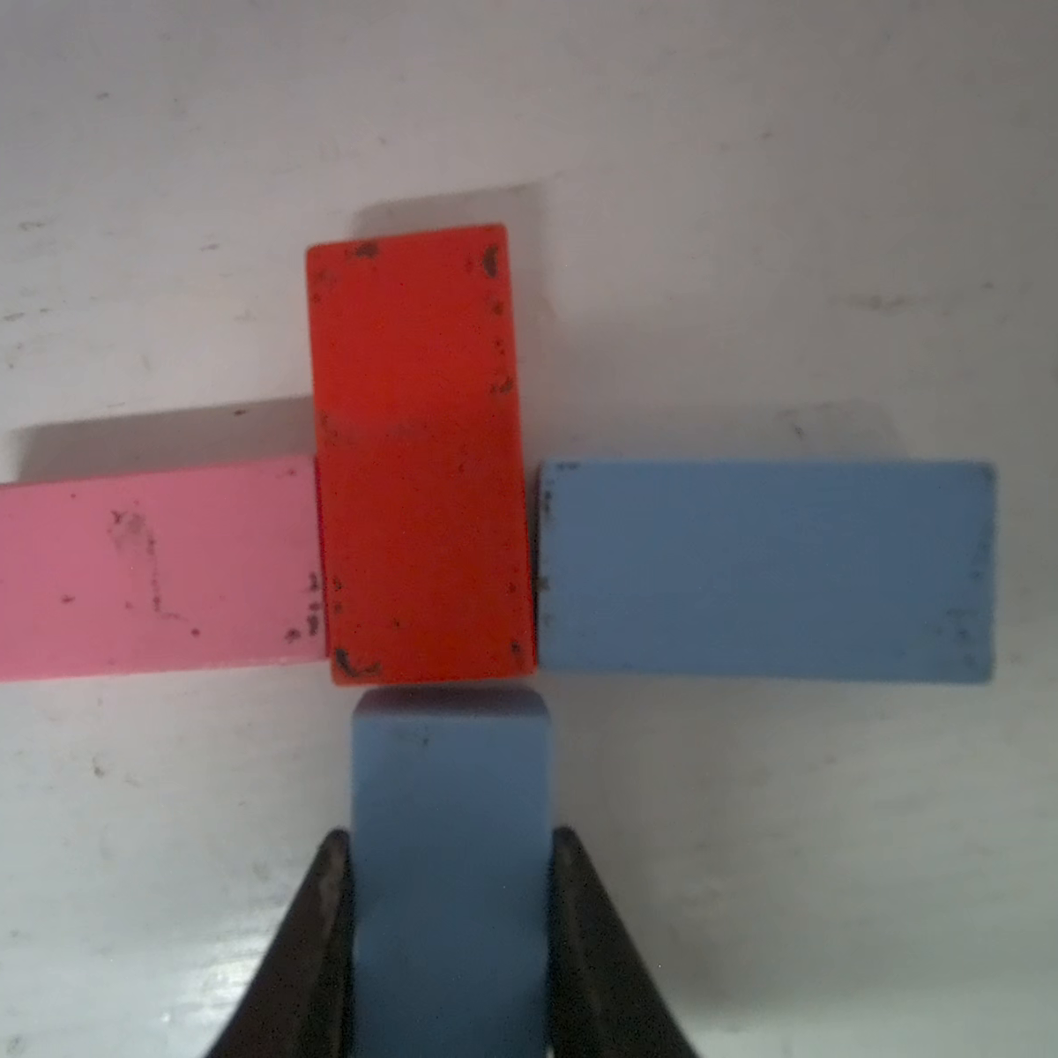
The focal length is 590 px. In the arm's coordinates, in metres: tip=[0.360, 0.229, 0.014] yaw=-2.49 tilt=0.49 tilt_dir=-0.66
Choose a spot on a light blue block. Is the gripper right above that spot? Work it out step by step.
Light blue block: at (817, 570)
Spot straight below the gripper: (454, 861)
Gap right in the image: about 0.050 m
Gap up in the image: about 0.045 m
Image right, in the arm's axes = (cos(yaw), sin(yaw)) = (cos(-2.49), sin(-2.49)) = (-0.795, -0.606)
Image up, in the arm's axes = (-sin(yaw), cos(yaw)) = (0.606, -0.795)
Move = gap right * image right + gap up * image up = 0.050 * (-0.795, -0.606) + 0.045 * (0.606, -0.795) = (-0.012, -0.066) m
New position = tip + move = (0.360, 0.229) + (-0.012, -0.066) = (0.348, 0.163) m
Distance to move = sqrt((-0.012)^2 + (-0.066)^2) = 0.067 m
Lined up (within 0.02 m)? 0.067 >= 0.02, so no
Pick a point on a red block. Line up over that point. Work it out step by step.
Red block: at (412, 310)
Spot straight below the gripper: (454, 861)
Gap right in the image: about -0.006 m
Gap up in the image: about 0.078 m
Image right, in the arm's axes = (cos(yaw), sin(yaw)) = (cos(-2.49), sin(-2.49)) = (-0.795, -0.606)
Image up, in the arm's axes = (-sin(yaw), cos(yaw)) = (0.606, -0.795)
Move = gap right * image right + gap up * image up = -0.006 * (-0.795, -0.606) + 0.078 * (0.606, -0.795) = (0.052, -0.058) m
New position = tip + move = (0.360, 0.229) + (0.052, -0.058) = (0.412, 0.171) m
Distance to move = sqrt(0.052^2 + (-0.058)^2) = 0.078 m
Already lined up (within 0.02 m)? 0.078 >= 0.02, so no
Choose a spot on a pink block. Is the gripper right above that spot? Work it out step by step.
Pink block: at (141, 570)
Spot straight below the gripper: (454, 861)
Gap right in the image: about -0.045 m
Gap up in the image: about 0.043 m
Image right, in the arm's axes = (cos(yaw), sin(yaw)) = (cos(-2.49), sin(-2.49)) = (-0.795, -0.606)
Image up, in the arm's axes = (-sin(yaw), cos(yaw)) = (0.606, -0.795)
Move = gap right * image right + gap up * image up = -0.045 * (-0.795, -0.606) + 0.043 * (0.606, -0.795) = (0.062, -0.007) m
New position = tip + move = (0.360, 0.229) + (0.062, -0.007) = (0.422, 0.222) m
Distance to move = sqrt(0.062^2 + (-0.007)^2) = 0.062 m
Lined up (within 0.02 m)? 0.062 >= 0.02, so no
